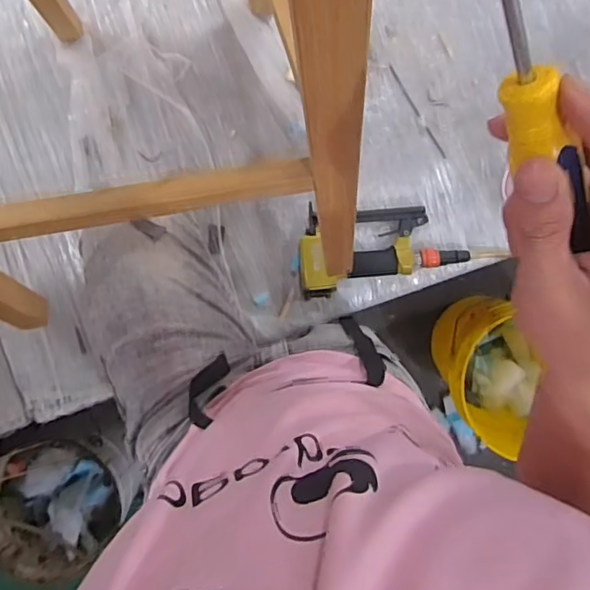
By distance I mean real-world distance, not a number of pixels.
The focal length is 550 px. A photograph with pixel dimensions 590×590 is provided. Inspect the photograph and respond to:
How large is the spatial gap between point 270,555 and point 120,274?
0.458m

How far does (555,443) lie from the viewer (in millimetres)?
337

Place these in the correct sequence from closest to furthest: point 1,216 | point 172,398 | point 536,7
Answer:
point 1,216, point 172,398, point 536,7

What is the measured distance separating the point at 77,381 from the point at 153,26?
21.28 inches

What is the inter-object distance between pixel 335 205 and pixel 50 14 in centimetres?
52.9

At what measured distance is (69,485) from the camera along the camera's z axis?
1.285 metres

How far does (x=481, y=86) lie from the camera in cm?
79.1

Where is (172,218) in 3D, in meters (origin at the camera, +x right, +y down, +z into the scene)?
(-0.157, -0.103, 0.714)

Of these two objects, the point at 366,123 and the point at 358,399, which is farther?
the point at 366,123

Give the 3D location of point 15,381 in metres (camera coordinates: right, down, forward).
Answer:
(-0.414, 0.120, 0.872)

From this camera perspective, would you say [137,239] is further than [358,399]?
Yes

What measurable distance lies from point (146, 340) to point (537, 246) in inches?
19.61

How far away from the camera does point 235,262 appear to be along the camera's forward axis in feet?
2.757

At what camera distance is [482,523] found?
0.910 feet

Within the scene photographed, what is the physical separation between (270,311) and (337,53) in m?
0.589

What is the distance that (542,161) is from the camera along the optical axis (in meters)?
0.208

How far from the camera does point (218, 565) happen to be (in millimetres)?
272

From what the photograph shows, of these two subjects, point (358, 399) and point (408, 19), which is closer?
point (358, 399)

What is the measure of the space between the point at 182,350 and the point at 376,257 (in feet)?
1.084

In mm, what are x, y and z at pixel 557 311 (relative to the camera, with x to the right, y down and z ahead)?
(111, 6, 227)

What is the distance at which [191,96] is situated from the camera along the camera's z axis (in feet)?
2.601

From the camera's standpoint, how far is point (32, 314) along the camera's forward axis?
62.3cm

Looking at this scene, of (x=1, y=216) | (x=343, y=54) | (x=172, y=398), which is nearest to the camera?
(x=343, y=54)
